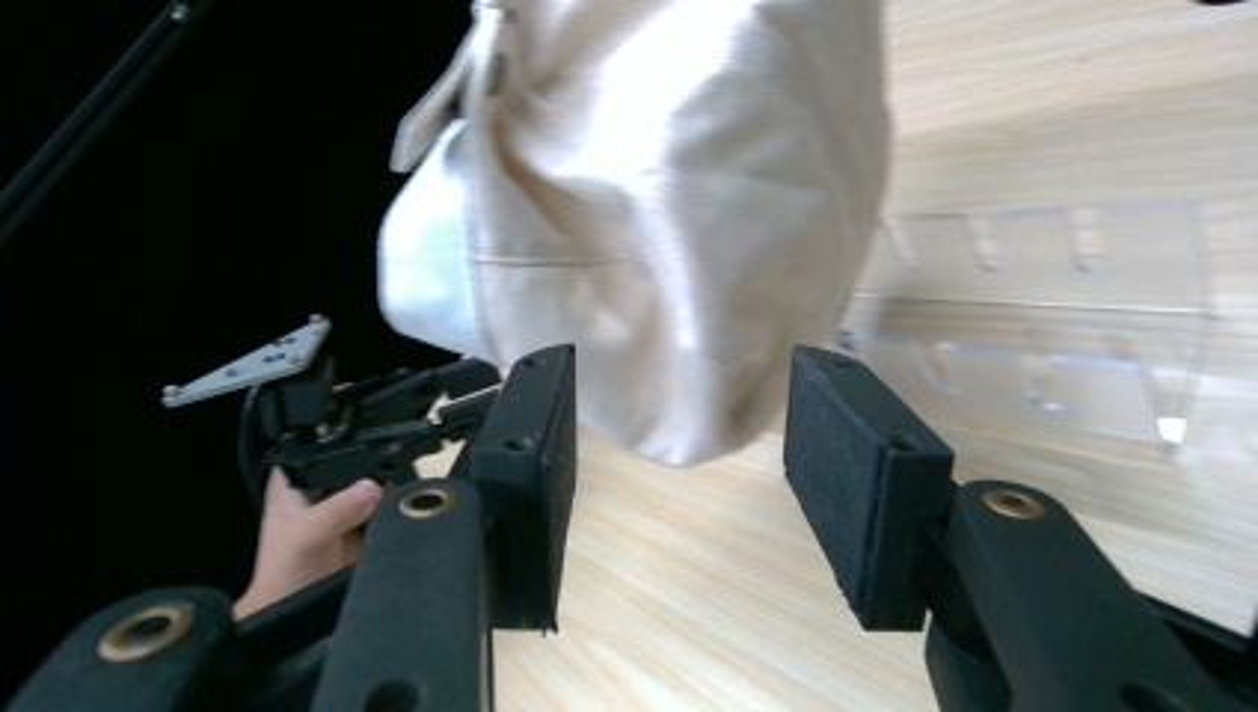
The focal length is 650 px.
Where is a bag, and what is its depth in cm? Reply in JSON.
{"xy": [630, 218], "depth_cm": 17.9}
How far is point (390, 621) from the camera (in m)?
0.054
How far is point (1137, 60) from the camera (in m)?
0.329
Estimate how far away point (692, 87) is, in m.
0.169
